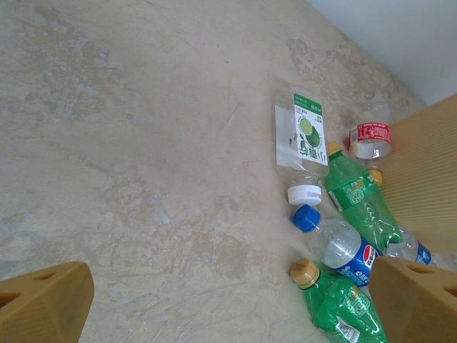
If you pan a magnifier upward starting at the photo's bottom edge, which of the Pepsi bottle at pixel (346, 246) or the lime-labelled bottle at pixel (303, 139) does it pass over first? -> The Pepsi bottle
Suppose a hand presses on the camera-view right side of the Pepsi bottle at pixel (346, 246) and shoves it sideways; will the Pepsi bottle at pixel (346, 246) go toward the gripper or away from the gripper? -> Toward the gripper
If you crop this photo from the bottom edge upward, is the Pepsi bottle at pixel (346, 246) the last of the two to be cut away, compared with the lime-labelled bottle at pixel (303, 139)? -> No
